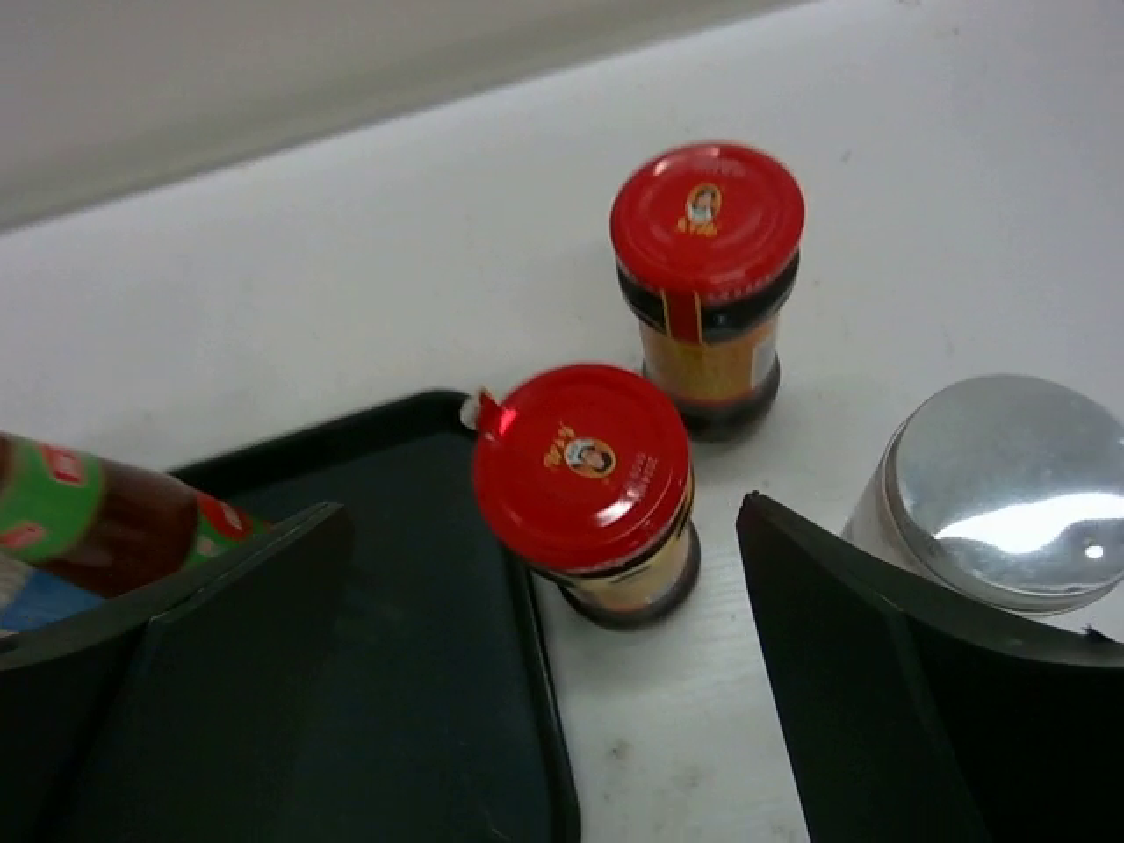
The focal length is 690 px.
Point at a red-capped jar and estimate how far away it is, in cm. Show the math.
Location: (708, 218)
Endpoints: (622, 290), (791, 290)
Span in the image = 791 - 622 = 169 px
True span ≈ 5.9 cm
Distance from the camera = focal length * true span / span in the image = 690 * 5.9 / 169 = 24.1 cm
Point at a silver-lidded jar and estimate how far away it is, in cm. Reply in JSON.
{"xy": [993, 496], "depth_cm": 16.5}
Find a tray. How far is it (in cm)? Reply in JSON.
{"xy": [434, 745], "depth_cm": 30.7}
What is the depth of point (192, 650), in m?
0.087
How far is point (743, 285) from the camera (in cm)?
22.4
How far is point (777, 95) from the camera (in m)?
0.430
